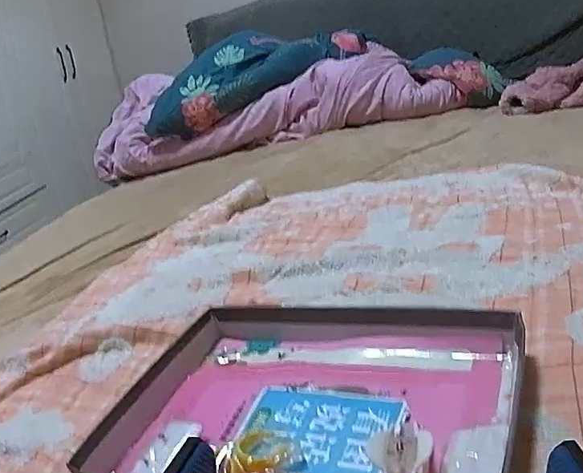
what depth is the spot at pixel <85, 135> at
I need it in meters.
Roughly 2.76 metres
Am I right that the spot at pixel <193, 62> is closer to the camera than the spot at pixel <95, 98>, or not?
Yep
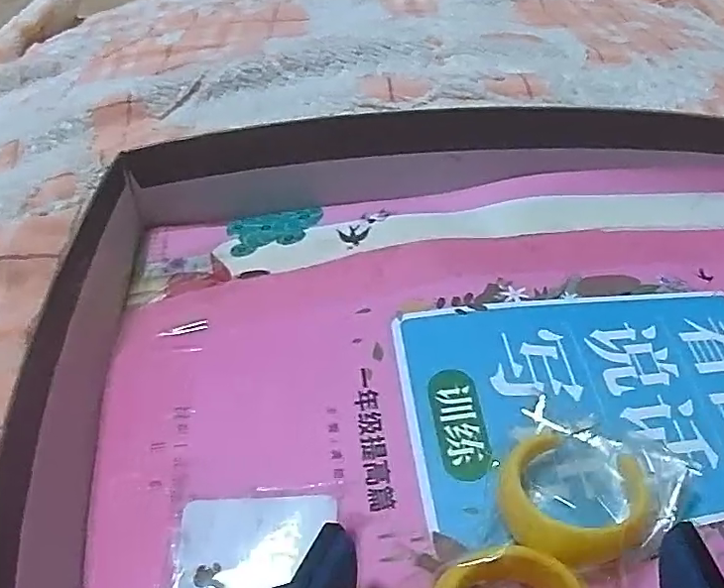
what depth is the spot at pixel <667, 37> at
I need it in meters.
Roughly 0.44 metres
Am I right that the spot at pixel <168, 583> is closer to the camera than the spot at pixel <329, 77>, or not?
Yep
